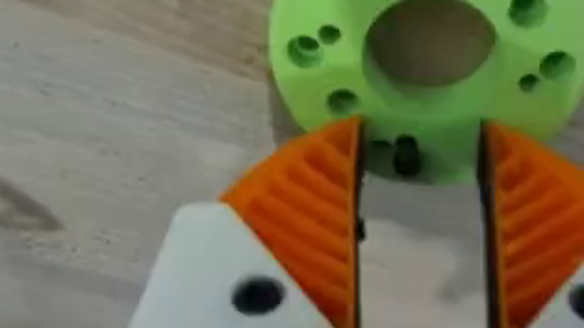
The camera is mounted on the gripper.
Where in the image do you see a lime-green disc, and how far from the camera (in inches)? Write "skip" for anything that's not in the picture. column 431, row 34, 8 inches
